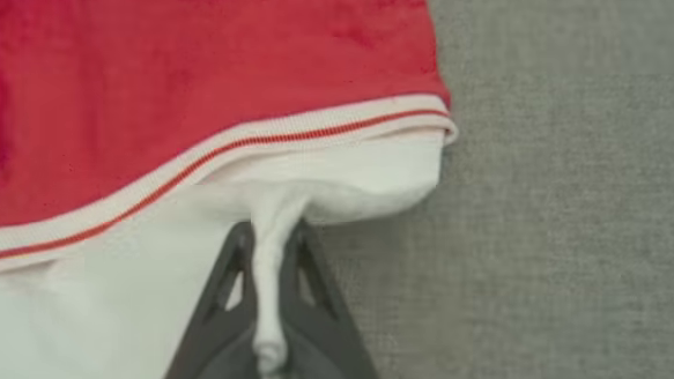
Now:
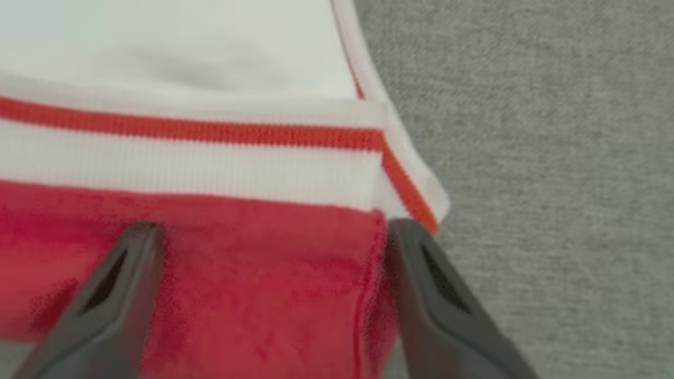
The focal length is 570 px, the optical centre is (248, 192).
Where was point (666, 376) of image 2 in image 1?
out of view
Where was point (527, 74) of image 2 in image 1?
out of view
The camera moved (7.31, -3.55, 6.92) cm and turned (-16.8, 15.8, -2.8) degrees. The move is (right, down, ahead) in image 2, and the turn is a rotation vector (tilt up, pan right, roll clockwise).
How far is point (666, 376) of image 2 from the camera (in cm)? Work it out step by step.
Same point in image 1: out of view, so can't triangulate
Estimated depth ≈ 10.4 cm
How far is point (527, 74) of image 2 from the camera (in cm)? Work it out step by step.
Same point in image 1: out of view, so can't triangulate
Estimated depth ≈ 11.7 cm
